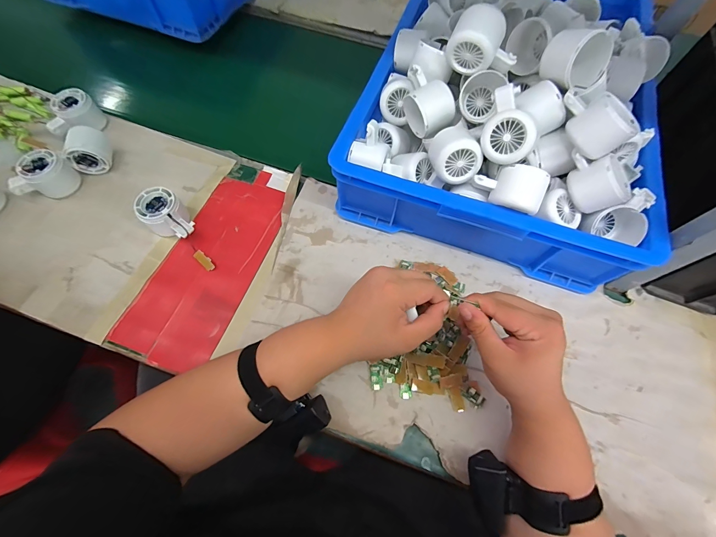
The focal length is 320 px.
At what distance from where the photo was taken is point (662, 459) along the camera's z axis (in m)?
0.383

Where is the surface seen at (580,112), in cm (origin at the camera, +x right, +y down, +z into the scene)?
(25.0, -17.6, 35.8)

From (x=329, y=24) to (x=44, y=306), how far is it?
0.760 metres

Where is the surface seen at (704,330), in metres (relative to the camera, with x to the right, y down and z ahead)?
(0.494, 0.088, 0.453)

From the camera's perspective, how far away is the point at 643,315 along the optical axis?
456 millimetres

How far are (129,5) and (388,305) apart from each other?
799 mm

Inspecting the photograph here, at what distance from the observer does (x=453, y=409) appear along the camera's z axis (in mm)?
398

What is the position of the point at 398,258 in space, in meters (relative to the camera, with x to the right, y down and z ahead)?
(0.062, -0.015, 0.481)

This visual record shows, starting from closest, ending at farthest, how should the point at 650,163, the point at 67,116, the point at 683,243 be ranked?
1. the point at 683,243
2. the point at 650,163
3. the point at 67,116

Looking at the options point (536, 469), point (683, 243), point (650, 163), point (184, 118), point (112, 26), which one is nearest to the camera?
point (536, 469)

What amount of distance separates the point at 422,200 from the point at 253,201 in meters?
0.276

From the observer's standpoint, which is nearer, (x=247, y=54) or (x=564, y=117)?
(x=564, y=117)

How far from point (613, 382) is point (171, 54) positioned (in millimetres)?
1146

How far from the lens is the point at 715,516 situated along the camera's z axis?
36.1 centimetres

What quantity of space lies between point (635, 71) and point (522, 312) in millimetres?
406

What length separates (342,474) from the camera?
492 millimetres

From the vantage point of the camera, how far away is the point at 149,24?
25.01 inches

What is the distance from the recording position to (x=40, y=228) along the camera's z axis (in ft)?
1.647

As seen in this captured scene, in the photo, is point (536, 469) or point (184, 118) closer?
point (536, 469)

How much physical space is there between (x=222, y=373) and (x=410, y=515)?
32.1 centimetres

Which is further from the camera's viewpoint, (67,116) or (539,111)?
(67,116)

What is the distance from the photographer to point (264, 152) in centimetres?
104.8

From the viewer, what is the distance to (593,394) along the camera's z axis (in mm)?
413
